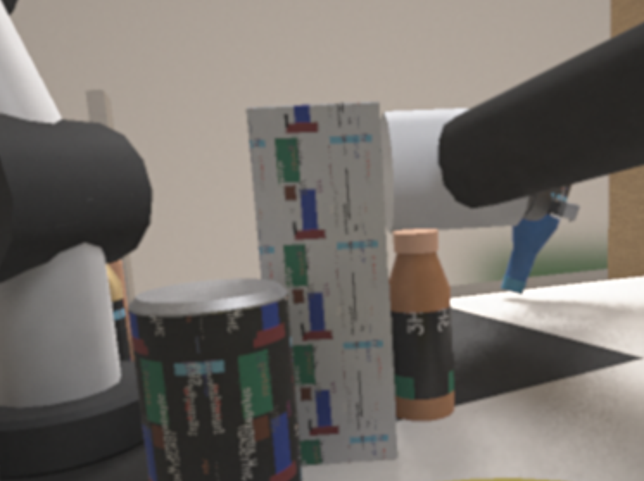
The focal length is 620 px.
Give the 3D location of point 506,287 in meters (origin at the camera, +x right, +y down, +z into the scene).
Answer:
(0.237, 0.059, 0.765)

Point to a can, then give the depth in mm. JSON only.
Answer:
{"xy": [218, 404], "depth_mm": 270}

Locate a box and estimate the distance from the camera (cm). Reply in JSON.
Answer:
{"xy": [328, 269], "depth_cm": 33.2}

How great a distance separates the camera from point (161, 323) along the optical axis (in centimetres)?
27.0

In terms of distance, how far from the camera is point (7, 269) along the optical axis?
35.7cm

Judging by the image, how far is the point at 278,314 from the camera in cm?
28.7

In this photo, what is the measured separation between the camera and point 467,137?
1.560 ft

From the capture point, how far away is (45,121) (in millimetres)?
398

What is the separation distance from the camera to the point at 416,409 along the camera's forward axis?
392 mm

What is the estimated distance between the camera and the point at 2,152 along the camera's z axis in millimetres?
344

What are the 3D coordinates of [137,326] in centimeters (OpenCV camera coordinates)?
(-8.0, 3.9, 27.9)

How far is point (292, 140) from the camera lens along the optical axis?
327mm
